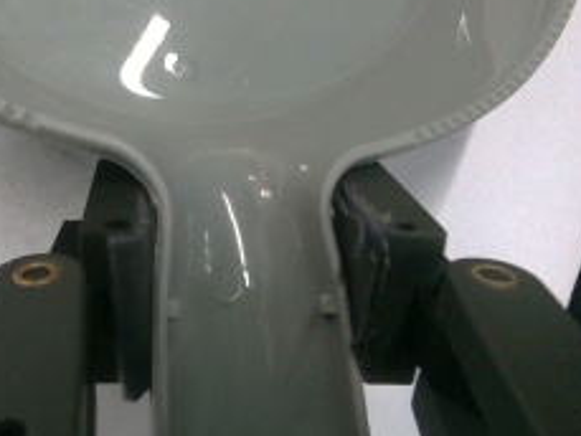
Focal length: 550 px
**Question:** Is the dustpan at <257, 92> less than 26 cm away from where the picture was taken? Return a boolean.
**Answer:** True

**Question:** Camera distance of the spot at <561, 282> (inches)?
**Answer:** It's about 6.2 in away.

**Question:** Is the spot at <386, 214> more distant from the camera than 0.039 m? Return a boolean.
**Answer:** True

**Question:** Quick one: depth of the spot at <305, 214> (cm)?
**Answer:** 10.0 cm or so.

